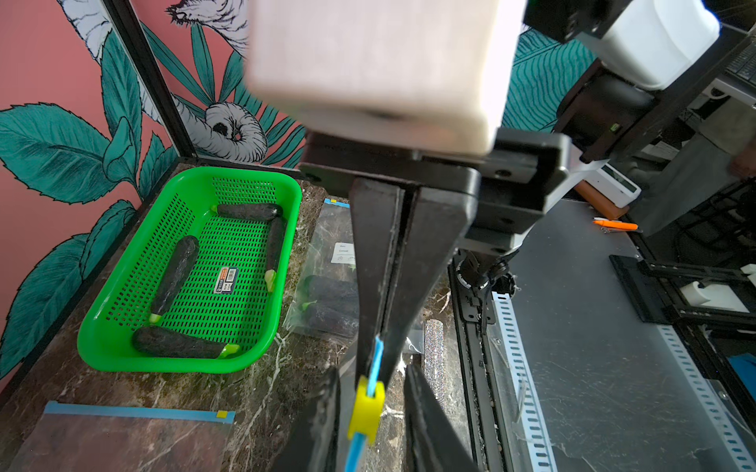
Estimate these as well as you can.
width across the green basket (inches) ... 10.8
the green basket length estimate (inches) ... 15.2
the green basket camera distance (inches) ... 19.4
